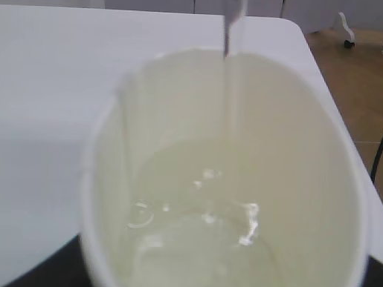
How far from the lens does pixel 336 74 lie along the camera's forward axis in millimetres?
1598

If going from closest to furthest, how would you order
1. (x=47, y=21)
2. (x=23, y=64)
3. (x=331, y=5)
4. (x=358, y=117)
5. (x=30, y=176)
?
(x=30, y=176) < (x=23, y=64) < (x=47, y=21) < (x=358, y=117) < (x=331, y=5)

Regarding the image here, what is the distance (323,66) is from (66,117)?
5.046 feet

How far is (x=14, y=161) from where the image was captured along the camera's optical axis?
28.1 centimetres

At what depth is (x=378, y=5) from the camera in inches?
67.54

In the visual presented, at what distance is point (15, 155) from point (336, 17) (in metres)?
1.774

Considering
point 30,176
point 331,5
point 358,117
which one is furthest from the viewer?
point 331,5

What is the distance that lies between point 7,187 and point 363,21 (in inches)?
74.84

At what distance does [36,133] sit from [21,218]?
0.084 metres

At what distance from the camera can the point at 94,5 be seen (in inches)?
54.27

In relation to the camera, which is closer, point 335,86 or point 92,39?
point 92,39

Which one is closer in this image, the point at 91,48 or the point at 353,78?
the point at 91,48

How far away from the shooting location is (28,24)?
445 millimetres

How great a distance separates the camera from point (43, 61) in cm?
38.6

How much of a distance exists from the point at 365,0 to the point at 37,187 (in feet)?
6.047

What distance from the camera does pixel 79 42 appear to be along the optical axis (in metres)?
0.418

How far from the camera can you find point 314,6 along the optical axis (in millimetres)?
1640

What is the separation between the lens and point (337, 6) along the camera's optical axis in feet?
5.525

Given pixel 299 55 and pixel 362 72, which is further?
pixel 362 72

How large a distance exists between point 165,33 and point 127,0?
3.477 feet

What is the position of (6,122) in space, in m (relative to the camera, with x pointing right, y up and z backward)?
(-0.155, 0.018, -0.312)

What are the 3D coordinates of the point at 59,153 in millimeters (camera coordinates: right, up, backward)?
(-103, -7, -289)

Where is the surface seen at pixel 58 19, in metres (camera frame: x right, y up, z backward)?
(-0.166, 0.155, -0.458)
